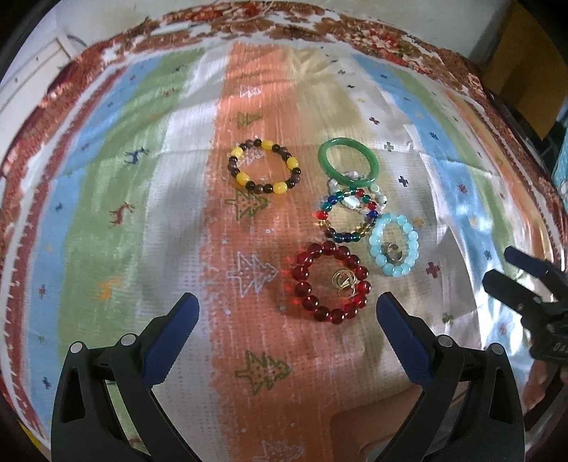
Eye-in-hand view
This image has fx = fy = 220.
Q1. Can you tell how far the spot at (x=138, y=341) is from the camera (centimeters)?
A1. 6.1

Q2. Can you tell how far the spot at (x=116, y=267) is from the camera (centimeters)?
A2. 15.9

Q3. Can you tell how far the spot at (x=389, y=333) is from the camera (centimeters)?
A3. 9.1

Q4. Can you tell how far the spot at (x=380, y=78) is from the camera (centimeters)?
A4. 38.5

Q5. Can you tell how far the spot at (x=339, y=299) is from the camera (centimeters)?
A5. 17.8

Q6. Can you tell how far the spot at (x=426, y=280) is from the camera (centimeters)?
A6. 19.5

